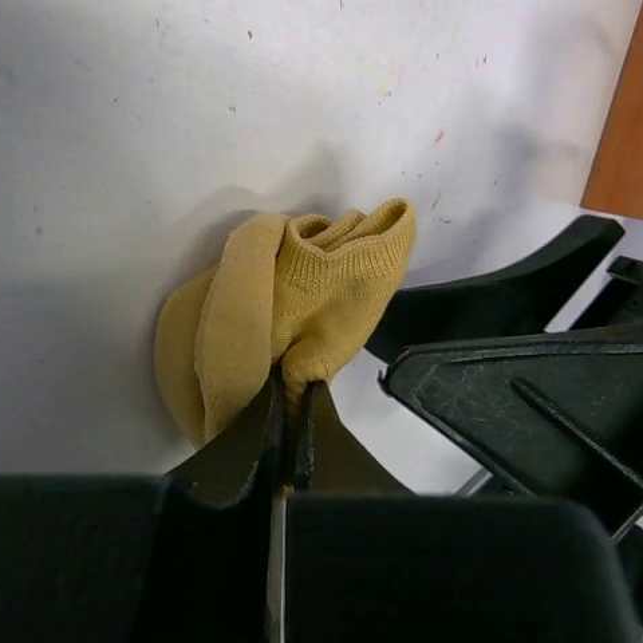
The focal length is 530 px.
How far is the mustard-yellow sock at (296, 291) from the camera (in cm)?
14.4
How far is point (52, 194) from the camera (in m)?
0.099
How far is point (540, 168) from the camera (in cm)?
31.2
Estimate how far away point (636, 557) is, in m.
0.398
